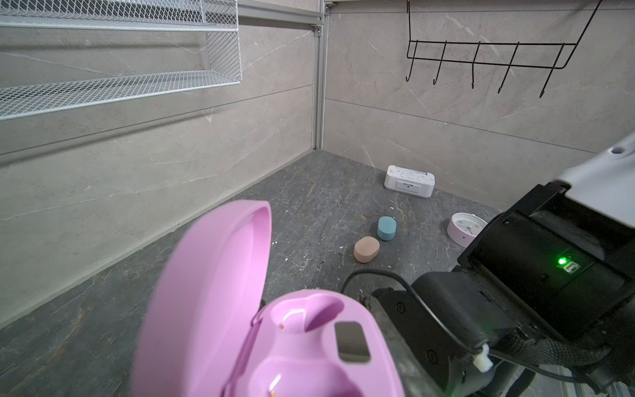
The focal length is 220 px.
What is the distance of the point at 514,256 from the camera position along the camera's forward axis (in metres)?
0.14

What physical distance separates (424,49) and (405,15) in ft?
0.34

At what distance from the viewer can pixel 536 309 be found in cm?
13.4

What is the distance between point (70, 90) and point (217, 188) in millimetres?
347

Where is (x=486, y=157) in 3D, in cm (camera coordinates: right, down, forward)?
(50.1, -8.8, 65.7)

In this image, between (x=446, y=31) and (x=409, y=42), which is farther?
(x=409, y=42)

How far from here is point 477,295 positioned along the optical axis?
14.0 cm

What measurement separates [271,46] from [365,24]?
1.018 feet

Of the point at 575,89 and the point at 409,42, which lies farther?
the point at 409,42

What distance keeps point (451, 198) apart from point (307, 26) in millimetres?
682

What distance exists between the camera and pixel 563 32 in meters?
0.48

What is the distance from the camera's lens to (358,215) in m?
0.58

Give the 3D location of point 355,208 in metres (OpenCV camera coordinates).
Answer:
(0.105, 0.049, 0.608)

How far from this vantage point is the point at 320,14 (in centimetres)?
72.2

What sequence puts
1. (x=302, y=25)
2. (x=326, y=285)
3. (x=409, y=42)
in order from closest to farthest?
(x=326, y=285), (x=409, y=42), (x=302, y=25)

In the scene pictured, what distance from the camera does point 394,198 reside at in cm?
65.1

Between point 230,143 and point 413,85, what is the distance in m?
0.58

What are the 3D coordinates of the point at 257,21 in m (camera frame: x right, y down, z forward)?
(-0.154, -0.405, 0.571)

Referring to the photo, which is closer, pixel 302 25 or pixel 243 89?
pixel 243 89

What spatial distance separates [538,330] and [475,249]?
0.05 meters

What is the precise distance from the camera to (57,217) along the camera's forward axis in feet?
1.22

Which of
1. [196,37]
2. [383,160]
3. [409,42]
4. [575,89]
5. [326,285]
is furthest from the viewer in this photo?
[383,160]

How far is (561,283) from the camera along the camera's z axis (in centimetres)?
12.5
